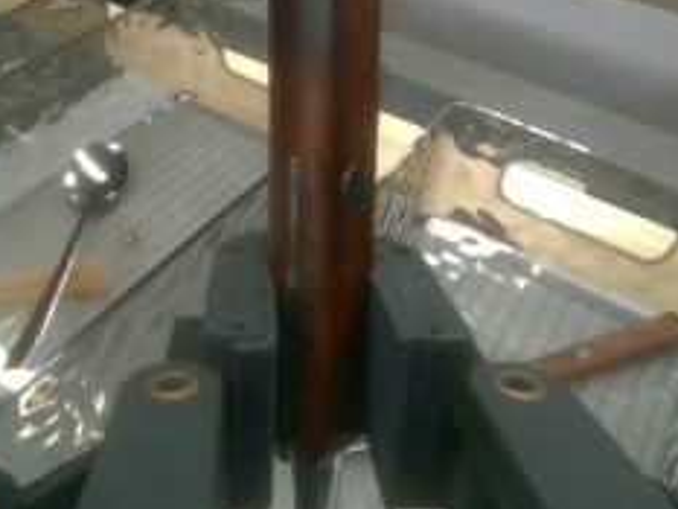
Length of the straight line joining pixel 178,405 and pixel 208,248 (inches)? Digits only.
8
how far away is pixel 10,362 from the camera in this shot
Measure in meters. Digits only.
0.27
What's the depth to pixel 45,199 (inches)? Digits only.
13
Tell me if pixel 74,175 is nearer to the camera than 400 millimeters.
Yes
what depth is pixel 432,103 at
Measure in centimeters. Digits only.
167
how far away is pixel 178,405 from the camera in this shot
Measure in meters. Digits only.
0.06
